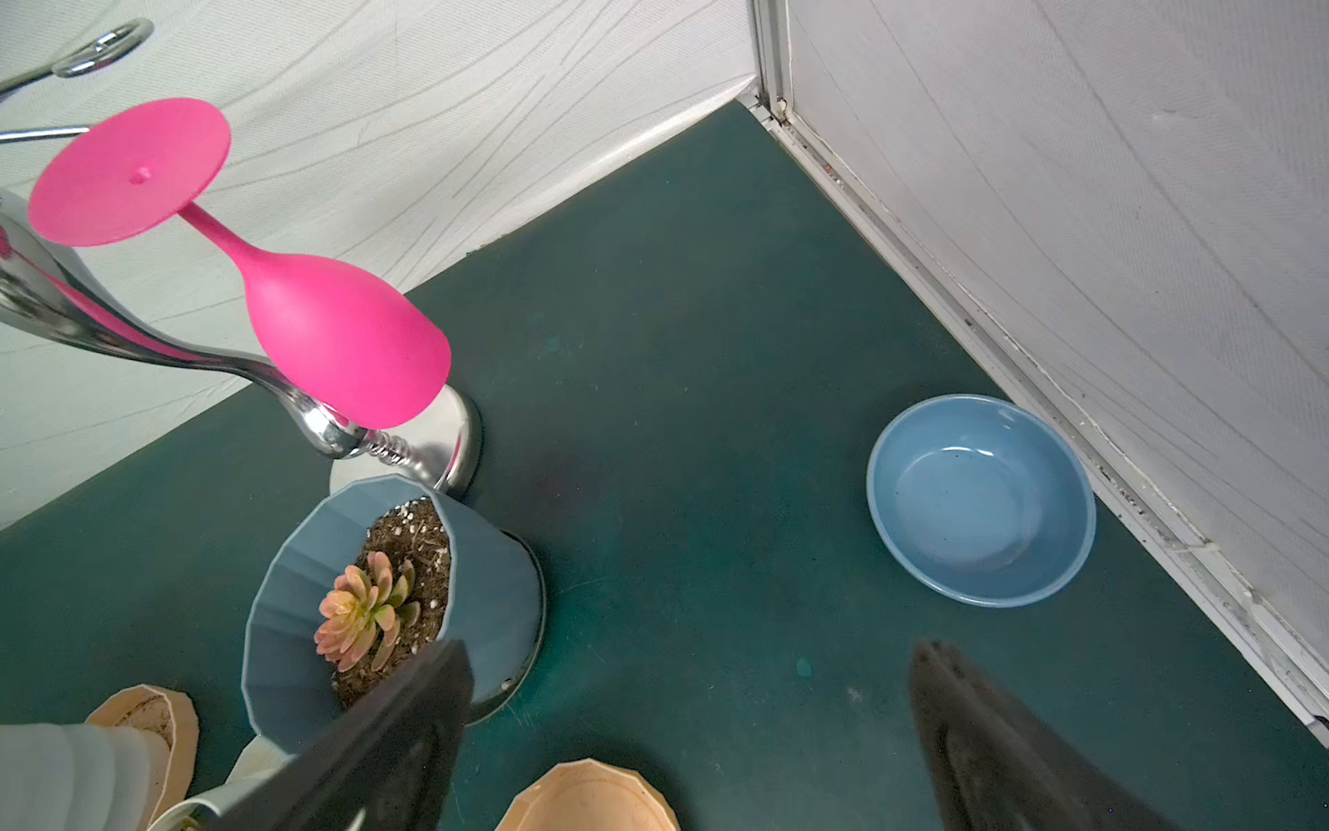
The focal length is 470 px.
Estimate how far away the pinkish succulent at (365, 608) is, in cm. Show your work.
Real span ≈ 4.7 cm
Edges: (334, 586), (400, 633)
Apparent span = √((400 − 334)² + (633 − 586)²) = 81 px
Distance from the camera = focal length × real span / apparent span = 470 × 4.7 / 81 = 27.3 cm
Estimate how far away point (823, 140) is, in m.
0.51
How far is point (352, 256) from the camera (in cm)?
52.3
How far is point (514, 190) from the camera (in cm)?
53.5
